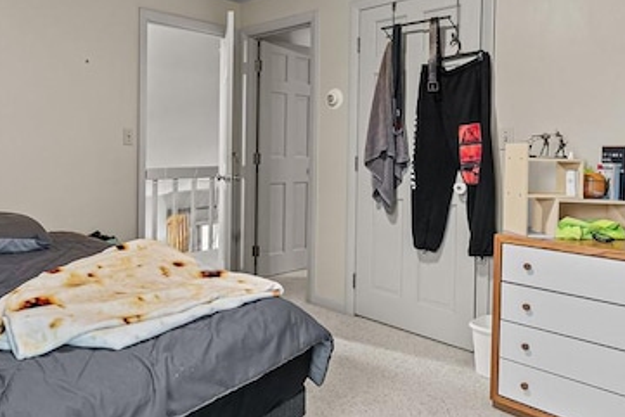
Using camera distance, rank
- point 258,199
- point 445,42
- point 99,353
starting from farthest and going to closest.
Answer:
point 258,199
point 445,42
point 99,353

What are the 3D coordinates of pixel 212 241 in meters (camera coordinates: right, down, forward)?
(-0.95, 0.30, 4.85)

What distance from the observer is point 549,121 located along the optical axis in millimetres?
2964

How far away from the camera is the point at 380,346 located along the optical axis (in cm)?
336

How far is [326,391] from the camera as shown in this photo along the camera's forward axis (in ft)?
8.84

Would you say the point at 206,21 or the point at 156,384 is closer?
the point at 156,384

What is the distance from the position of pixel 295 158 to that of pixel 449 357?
2.37 m

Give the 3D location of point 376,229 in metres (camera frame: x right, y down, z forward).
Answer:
(0.42, 0.13, 3.75)

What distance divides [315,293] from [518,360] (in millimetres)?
1777

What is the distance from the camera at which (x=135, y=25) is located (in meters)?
3.63

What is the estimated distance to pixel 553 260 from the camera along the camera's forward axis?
8.19 ft

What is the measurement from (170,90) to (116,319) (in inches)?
140

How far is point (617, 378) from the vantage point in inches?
92.8

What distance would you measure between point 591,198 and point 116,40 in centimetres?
307

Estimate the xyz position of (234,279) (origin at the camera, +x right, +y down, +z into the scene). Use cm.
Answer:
(-30, 26, 197)

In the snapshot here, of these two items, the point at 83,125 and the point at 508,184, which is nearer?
the point at 508,184

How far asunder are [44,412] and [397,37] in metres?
3.03

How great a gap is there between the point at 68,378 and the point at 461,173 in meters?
2.57

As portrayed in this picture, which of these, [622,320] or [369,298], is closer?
[622,320]

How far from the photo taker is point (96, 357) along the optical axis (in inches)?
53.4

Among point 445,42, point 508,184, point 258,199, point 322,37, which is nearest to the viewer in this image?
point 508,184

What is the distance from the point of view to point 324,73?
3.89 metres

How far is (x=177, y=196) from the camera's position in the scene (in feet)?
14.7
